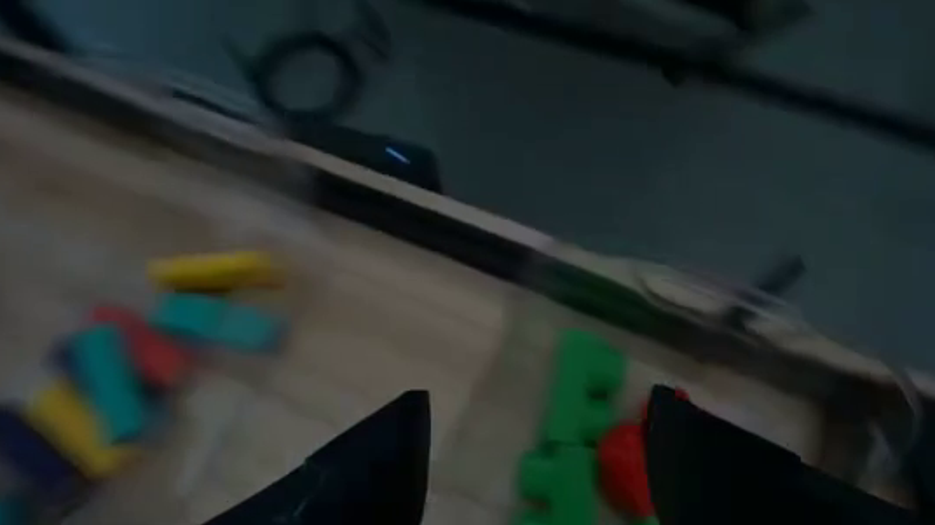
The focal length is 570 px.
Suppose a robot labels objects in order along a horizontal pass, and the yellow block at 63,419 gets an earlier label than the green block at 590,368. Did it start at the left or right?
Answer:
left
Would shoving the red block at 159,356 rightward bring it closer to the middle of the picture?
Answer:
yes
False or true: from the camera, it is false that the red block at 159,356 is left of the green block at 590,368?
Answer:
false
Would an arrow drawn from the gripper pointing away from the yellow block at 63,419 aim to the left or right?
Answer:
right
